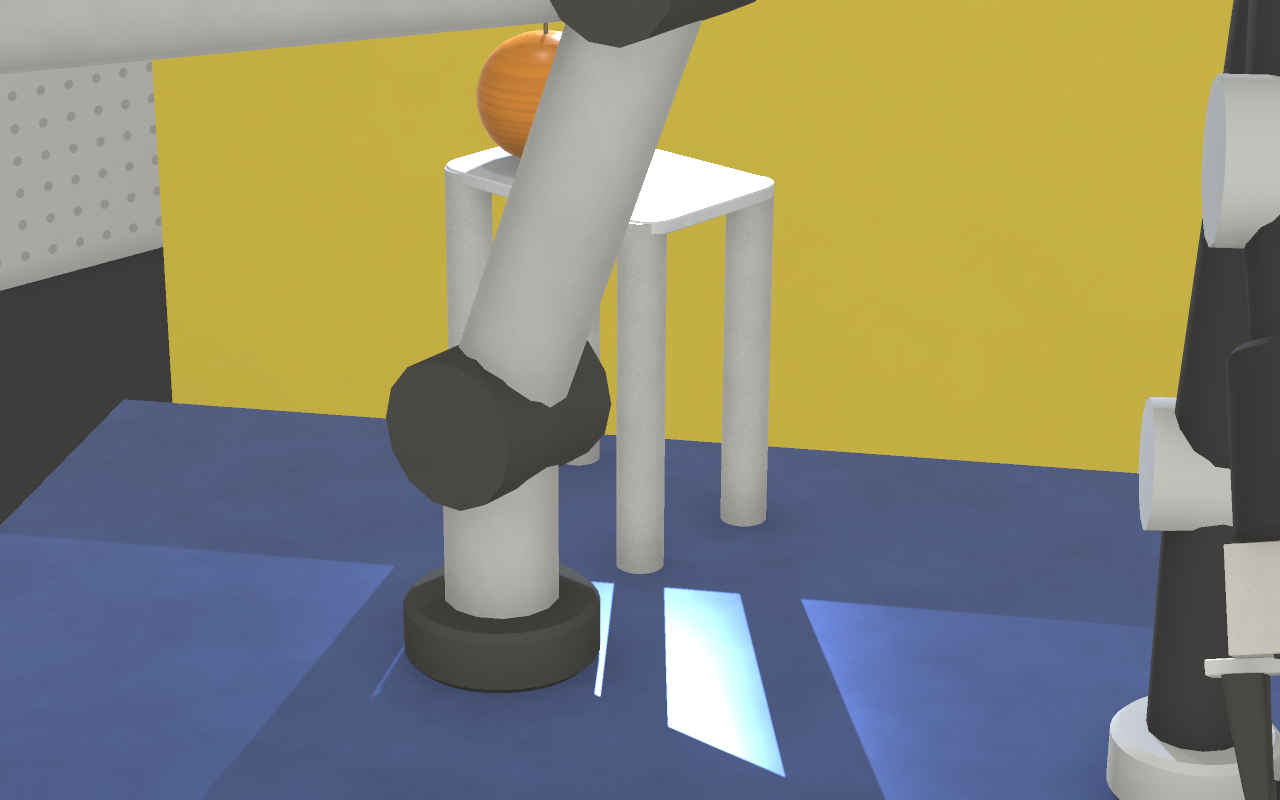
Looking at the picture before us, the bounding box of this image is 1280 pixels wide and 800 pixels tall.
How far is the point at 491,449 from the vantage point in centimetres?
140.0

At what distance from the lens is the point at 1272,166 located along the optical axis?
98.2 cm

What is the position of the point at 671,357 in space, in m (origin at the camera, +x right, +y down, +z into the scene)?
(0.022, -0.030, 1.904)

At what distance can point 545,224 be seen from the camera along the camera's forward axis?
135.3cm

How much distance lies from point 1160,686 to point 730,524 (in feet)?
1.286

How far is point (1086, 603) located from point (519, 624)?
0.337 m

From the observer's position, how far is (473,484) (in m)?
1.415

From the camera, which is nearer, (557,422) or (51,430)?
(557,422)

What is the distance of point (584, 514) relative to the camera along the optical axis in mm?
1675

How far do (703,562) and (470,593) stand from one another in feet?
0.652

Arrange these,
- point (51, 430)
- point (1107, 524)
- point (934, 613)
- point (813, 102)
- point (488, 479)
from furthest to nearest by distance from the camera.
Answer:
point (51, 430) > point (813, 102) > point (1107, 524) > point (934, 613) > point (488, 479)

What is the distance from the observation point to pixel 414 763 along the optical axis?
1.383 meters

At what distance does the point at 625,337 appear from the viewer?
1.546 meters

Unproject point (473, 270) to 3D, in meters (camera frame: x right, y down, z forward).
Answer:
(-0.099, -0.077, 1.628)

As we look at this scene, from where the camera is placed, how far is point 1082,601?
1.565m

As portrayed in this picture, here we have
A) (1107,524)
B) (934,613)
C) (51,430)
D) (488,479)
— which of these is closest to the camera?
(488,479)

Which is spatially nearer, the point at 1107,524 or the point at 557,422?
the point at 557,422

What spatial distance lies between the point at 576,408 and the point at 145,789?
0.967ft

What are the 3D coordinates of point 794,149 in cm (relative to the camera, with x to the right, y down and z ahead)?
(10.4, -16.8, 183.4)

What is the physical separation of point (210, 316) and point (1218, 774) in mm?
901

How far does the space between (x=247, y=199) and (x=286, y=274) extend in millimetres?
60

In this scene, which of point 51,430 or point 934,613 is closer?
point 934,613

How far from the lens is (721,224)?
1862mm
